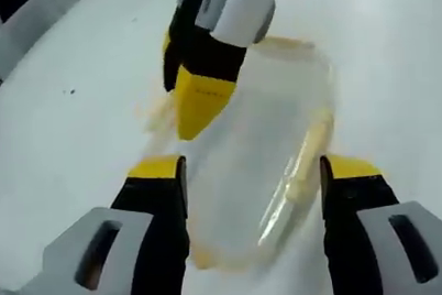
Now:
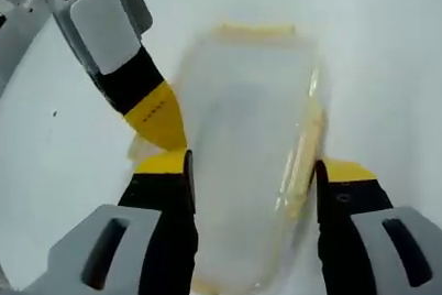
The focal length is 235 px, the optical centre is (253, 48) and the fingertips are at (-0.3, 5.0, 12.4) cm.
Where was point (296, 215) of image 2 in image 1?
[295, 197]
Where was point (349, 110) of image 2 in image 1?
[355, 124]
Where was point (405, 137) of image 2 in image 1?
[404, 156]
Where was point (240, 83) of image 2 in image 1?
[257, 87]
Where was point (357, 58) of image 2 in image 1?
[368, 80]
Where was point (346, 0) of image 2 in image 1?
[366, 28]
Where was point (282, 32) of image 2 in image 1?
[302, 47]
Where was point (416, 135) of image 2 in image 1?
[415, 155]
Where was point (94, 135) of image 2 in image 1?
[108, 118]
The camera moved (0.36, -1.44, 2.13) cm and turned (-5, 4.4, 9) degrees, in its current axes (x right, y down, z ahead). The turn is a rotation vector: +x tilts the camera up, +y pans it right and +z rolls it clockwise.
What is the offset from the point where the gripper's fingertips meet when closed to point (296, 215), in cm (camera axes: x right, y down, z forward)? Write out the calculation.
Same point in image 1: (295, 197)
Lens distortion: too large to triangulate
Depth ≈ 14.0 cm
Right of the camera ≈ 3.2 cm
Down from the camera ≈ 12.3 cm
From the fingertips = (right, down, depth) − fingertips = (3.2, 12.3, 14.0) − (-0.3, 5.0, 12.4) = (3.5, 7.3, 1.6) cm
Between the fingers? no
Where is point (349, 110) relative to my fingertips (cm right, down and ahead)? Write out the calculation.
Same point in image 1: (355, 124)
Lens distortion: noticeable, but triangulation still works here
Corrected for the turn = (355, 124) rotated by (5, -4.4, -9) degrees = (341, 86)
Shift in y = 86 − 110 = -24 px
Pixels from centre = 86 − 48 = 38 px
Depth = (focal length × move down − pixels from centre × move ahead) / shift = (235 × (-1.44) − 38 × 2.13) / (-24) = (-338.4 − 80.94) / (-24) = -419.34 / (-24) = 17.5 cm
Right of the camera ≈ 7.8 cm
Down from the camera ≈ 5.0 cm
From the fingertips = (right, down, depth) − fingertips = (7.8, 5.0, 17.5) − (-0.3, 5.0, 12.4) = (8.1, 0.0, 5.1) cm
Between the fingers? no
